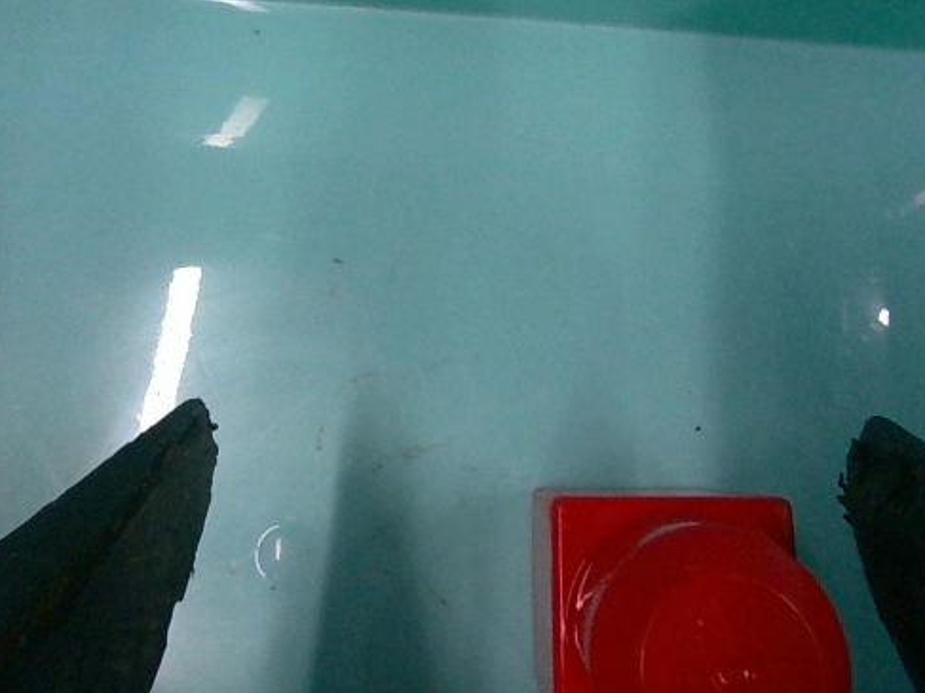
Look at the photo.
Question: How far left or right of the fingertips is the red block at (686, 597)? Reply in plain English.
Answer: From here, 1.5 cm to the right.

